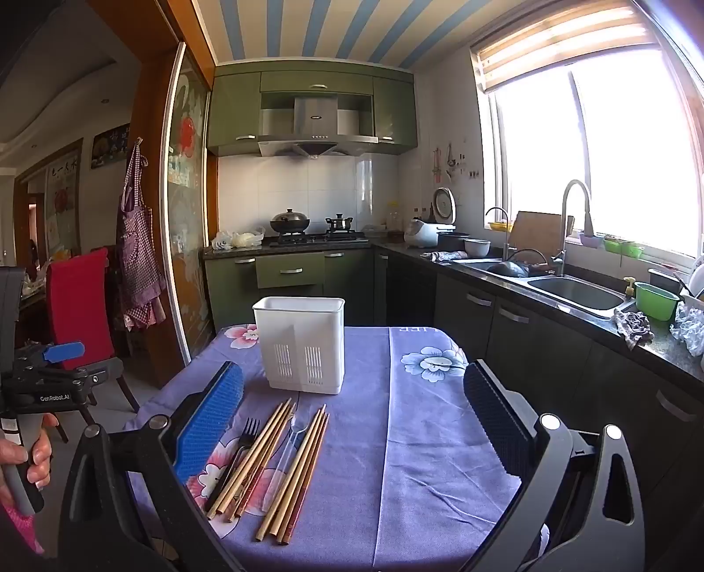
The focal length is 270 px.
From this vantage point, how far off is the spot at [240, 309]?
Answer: 1.90 m.
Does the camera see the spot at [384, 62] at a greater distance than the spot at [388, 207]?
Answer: No.
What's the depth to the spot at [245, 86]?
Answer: 1.59 m.
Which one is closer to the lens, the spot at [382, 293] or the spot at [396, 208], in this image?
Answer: The spot at [382, 293].
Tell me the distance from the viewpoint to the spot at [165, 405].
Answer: 0.37 m.
